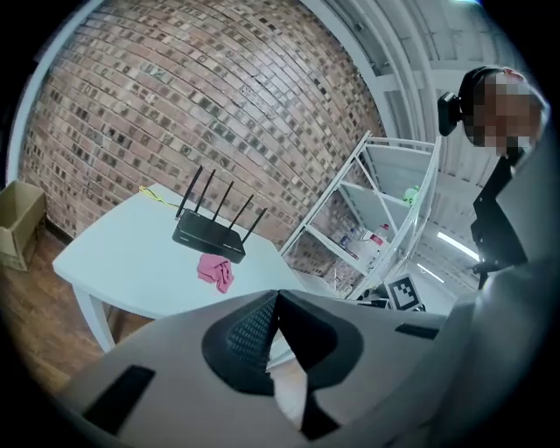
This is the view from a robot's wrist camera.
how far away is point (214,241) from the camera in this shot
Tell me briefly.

I'd estimate 41.0 cm.

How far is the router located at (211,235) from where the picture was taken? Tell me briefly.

The depth is 42.5 cm.

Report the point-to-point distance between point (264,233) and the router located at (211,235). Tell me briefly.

Approximately 53.7 cm.

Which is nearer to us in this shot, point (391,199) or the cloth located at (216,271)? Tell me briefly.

The cloth located at (216,271) is nearer.

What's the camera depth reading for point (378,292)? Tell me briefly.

About 18.7 cm from the camera.

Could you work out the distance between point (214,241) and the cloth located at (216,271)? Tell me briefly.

I get 12.6 cm.

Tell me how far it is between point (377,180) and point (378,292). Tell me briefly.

roughly 150.1 cm

